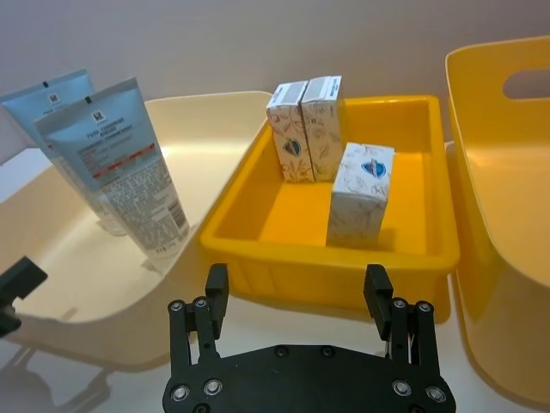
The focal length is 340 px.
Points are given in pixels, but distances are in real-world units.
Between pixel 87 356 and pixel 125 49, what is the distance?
39.7 cm

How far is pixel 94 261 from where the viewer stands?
374 millimetres

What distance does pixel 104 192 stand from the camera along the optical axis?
26.7 centimetres

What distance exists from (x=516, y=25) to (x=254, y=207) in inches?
12.11

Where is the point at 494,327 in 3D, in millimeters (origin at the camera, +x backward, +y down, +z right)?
(-181, 65, 118)

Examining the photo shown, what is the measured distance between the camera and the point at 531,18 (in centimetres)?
31.6

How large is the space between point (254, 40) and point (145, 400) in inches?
15.24

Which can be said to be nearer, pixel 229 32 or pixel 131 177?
pixel 131 177

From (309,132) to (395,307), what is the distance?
9.32 inches

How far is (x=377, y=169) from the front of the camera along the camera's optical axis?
0.750 feet

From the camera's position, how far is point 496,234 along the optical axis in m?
0.301

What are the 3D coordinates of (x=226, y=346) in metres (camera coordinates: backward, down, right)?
(-0.268, 0.111, -0.040)

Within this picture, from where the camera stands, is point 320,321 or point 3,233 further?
point 3,233

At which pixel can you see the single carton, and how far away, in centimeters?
(360, 194), 21.2 centimeters

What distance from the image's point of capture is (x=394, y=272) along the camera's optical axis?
0.205 m

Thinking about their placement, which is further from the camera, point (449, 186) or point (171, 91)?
point (171, 91)

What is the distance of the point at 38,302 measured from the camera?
1.123ft

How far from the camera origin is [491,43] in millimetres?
323
